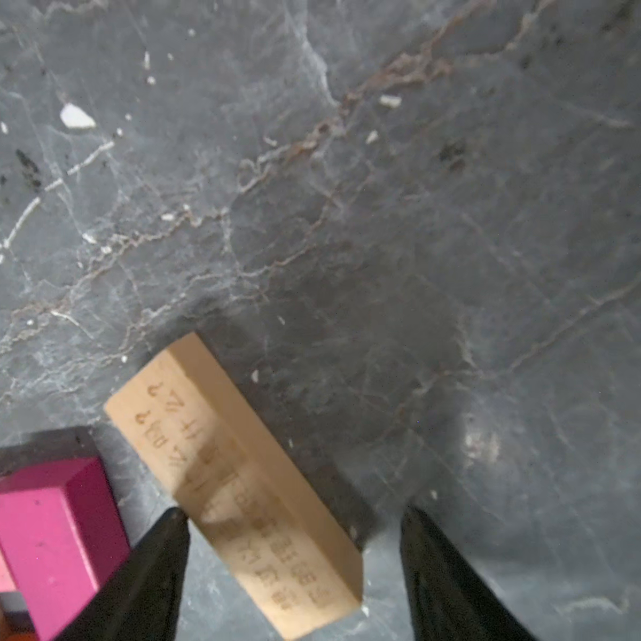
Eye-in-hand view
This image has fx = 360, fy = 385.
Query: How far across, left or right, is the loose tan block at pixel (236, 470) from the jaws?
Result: 15 mm left
